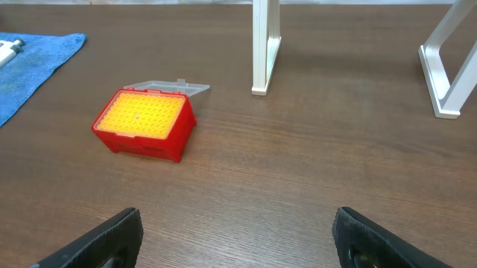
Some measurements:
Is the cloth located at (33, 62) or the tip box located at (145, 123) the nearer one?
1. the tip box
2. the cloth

1. the tip box

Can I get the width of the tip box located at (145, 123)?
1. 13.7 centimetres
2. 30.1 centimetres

1. 13.7 centimetres

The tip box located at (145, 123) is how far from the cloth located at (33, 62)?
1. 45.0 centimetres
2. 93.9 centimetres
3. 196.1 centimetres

1. 45.0 centimetres

